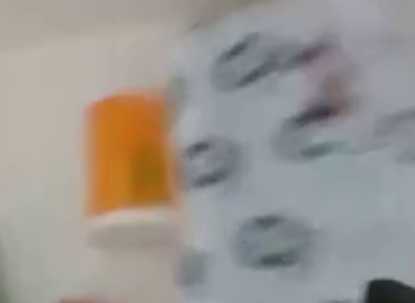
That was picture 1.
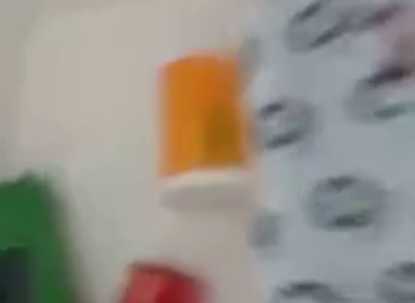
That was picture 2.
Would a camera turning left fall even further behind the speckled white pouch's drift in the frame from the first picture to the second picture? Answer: yes
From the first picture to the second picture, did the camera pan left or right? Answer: left
